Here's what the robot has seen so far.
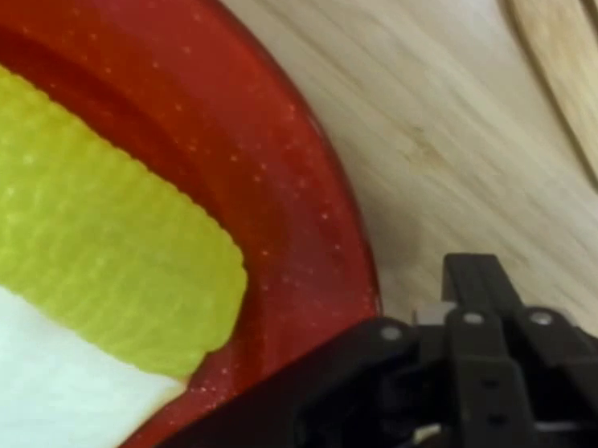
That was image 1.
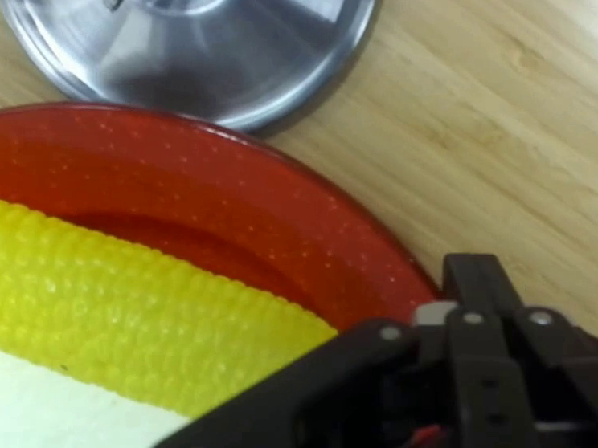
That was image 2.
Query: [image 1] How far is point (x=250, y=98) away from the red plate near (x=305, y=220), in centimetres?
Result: Estimated: 3.6 centimetres.
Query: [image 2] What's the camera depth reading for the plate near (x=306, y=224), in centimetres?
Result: Maybe 17.3 centimetres.
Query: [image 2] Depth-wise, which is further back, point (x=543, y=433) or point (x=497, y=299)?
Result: Point (x=497, y=299) is farther.
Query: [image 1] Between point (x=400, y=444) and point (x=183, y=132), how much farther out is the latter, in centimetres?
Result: Something like 3.8 centimetres.
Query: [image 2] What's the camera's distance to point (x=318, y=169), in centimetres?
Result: 19.1 centimetres.
